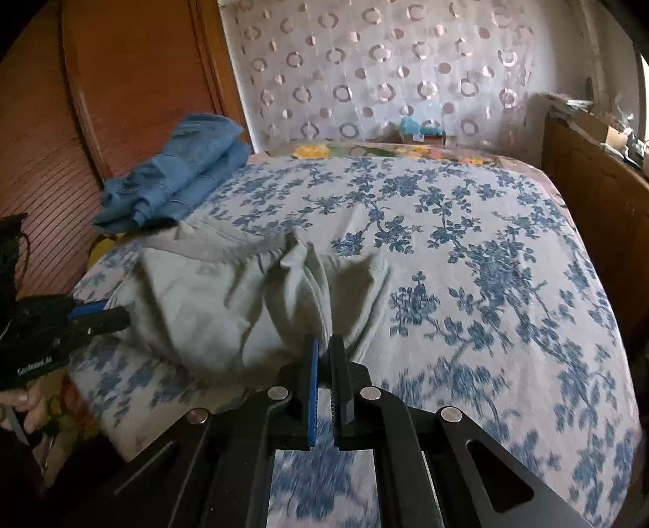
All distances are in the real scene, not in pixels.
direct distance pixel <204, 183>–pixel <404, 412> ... 40.2cm
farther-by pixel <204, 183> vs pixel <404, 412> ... 30.0cm
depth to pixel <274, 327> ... 15.0cm
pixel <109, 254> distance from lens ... 30.2cm
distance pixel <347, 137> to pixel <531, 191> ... 179.4cm
